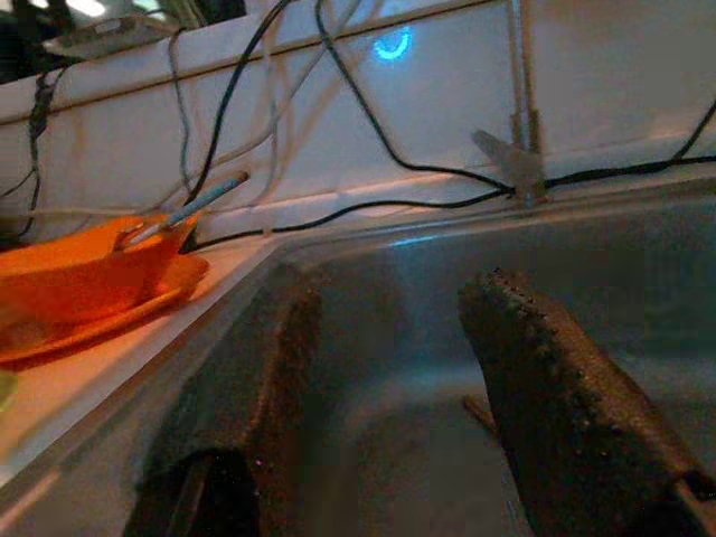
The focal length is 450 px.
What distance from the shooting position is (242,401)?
61 millimetres

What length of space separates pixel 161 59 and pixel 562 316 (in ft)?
1.765

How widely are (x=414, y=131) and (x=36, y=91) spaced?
44.9 centimetres

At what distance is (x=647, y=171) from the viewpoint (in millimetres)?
453

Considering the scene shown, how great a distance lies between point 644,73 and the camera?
434 millimetres

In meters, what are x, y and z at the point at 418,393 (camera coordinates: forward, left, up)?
(0.453, -0.064, -0.133)

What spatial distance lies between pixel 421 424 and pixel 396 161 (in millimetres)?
277

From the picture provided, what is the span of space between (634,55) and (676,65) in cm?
4.0

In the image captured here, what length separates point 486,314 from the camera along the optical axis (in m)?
0.094

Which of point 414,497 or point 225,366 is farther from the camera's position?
point 414,497

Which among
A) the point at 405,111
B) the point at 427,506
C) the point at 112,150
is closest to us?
the point at 427,506

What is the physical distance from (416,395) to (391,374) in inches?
1.32

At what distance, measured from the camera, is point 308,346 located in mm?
85

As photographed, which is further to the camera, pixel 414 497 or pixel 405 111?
pixel 405 111

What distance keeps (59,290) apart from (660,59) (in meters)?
0.564

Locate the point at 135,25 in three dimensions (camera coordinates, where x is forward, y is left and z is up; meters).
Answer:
(0.454, 0.224, 0.241)

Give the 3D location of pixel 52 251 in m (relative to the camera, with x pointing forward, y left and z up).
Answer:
(0.436, 0.297, 0.010)

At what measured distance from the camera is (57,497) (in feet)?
0.576

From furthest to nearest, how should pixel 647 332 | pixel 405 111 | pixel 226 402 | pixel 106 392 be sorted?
pixel 405 111 → pixel 647 332 → pixel 106 392 → pixel 226 402

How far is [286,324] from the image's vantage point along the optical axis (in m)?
0.076

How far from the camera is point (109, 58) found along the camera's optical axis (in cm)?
50.3

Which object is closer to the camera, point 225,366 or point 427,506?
point 225,366

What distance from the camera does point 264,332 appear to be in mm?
72
